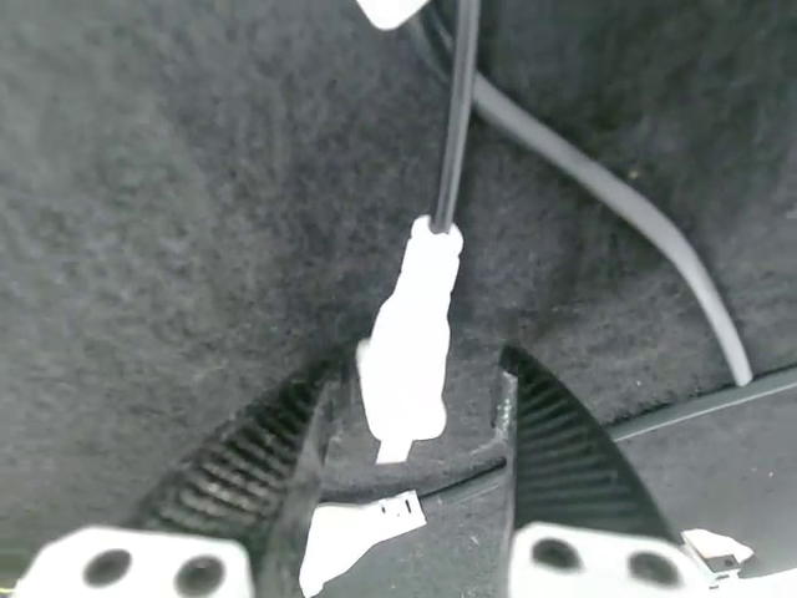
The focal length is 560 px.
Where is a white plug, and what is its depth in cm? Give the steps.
Pixel: (402, 358)
Endpoints: (371, 336), (448, 343)
Size in pixels = sqrt((448 - 371)^2 + (343 - 336)^2) = 77 px
Real size: about 1.6 cm
Distance from the camera = focal length * real size / size in pixels = 560 * 1.6 / 77 = 11.6 cm
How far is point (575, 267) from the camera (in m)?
0.109
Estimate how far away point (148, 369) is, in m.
0.113
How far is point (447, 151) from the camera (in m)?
0.087
